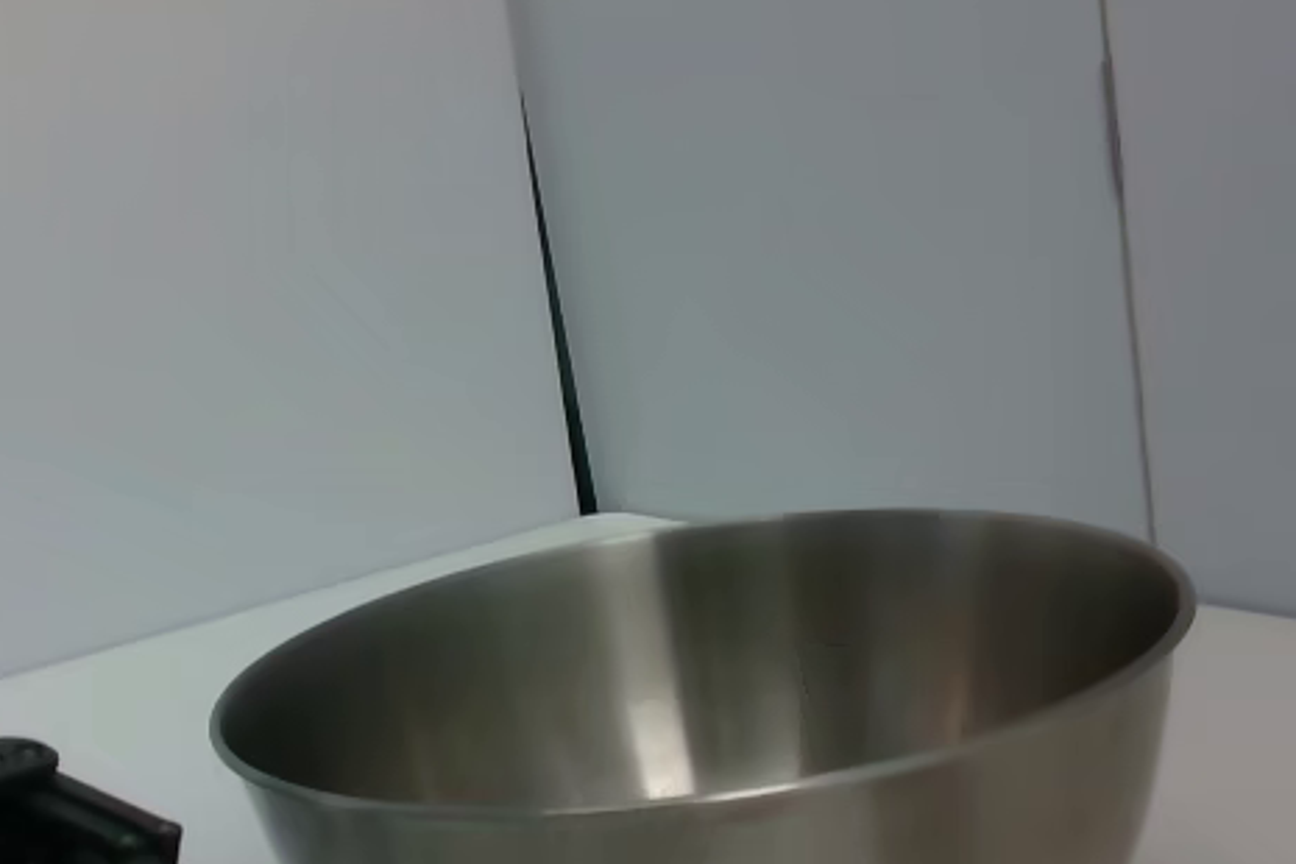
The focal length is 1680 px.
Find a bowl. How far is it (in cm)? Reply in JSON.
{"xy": [712, 820], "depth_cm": 29.8}
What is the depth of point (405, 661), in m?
0.46
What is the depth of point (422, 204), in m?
0.93
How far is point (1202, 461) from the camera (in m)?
0.63
